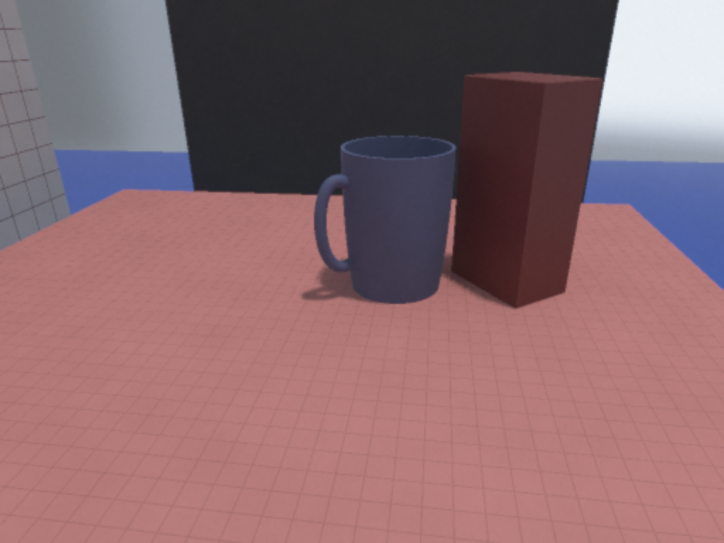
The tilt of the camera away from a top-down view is 65 degrees.
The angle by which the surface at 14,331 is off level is 0 degrees.
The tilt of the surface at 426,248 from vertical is 4 degrees.
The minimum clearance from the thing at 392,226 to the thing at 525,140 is 13 mm.
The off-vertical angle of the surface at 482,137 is 0 degrees.
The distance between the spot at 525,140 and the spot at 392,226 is 113 mm.
